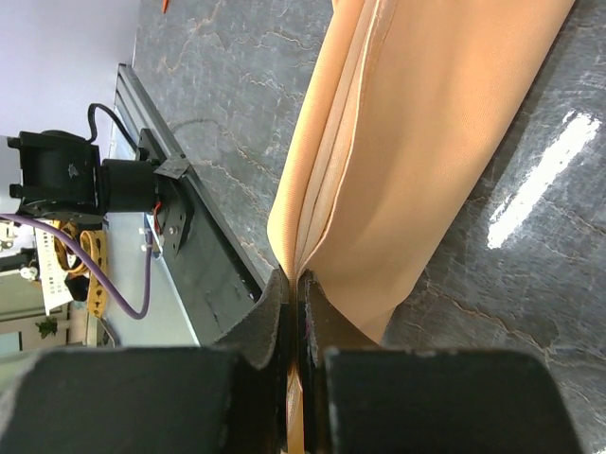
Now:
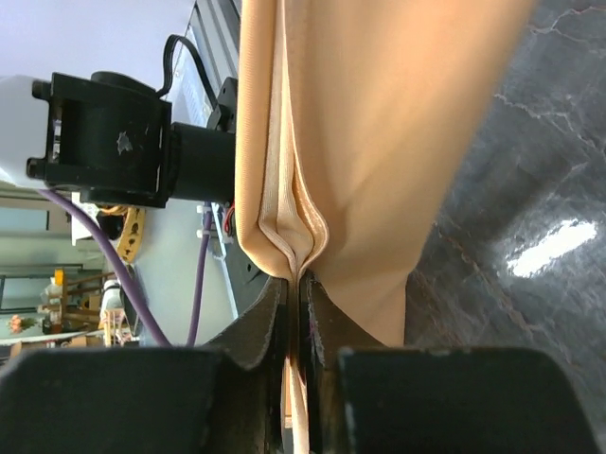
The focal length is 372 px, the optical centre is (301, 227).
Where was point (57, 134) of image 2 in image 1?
[20, 170]
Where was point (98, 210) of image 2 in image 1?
[65, 276]
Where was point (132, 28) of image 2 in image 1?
[69, 116]
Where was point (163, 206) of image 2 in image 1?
[103, 214]
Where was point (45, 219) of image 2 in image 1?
[19, 340]
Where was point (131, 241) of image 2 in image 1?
[98, 293]
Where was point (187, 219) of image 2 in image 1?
[136, 247]
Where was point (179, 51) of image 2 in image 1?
[111, 126]
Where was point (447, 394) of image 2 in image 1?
on the gripper
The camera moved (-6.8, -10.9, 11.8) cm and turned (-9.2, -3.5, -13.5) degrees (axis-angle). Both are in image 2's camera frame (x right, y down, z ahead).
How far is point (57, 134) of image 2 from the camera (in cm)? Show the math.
In image 1: (20, 170)
Lens distortion: small
Corrected for the turn = (20, 170) rotated by (9.2, 3.5, 13.5) degrees = (69, 48)
Disparity in y = 48 − 134 = -86 px
Pixels from centre = 48 − 227 = -179 px
Depth = (focal length × move down − pixels from centre × move ahead) / disparity = (372 × (-10.9) − (-179) × 11.8) / (-86) = (-4054.8 − (-2112.2)) / (-86) = -1942.6 / (-86) = 22.6 cm
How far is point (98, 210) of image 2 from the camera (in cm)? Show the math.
In image 1: (65, 276)
Lens distortion: small
Corrected for the turn = (65, 276) rotated by (9.2, 3.5, 13.5) degrees = (97, 164)
Disparity in y = 164 − 210 = -46 px
Pixels from centre = 164 − 227 = -63 px
Depth = (focal length × move down − pixels from centre × move ahead) / disparity = (372 × (-10.9) − (-63) × 11.8) / (-46) = (-4054.8 − (-743.4)) / (-46) = -3311.4 / (-46) = 72.0 cm
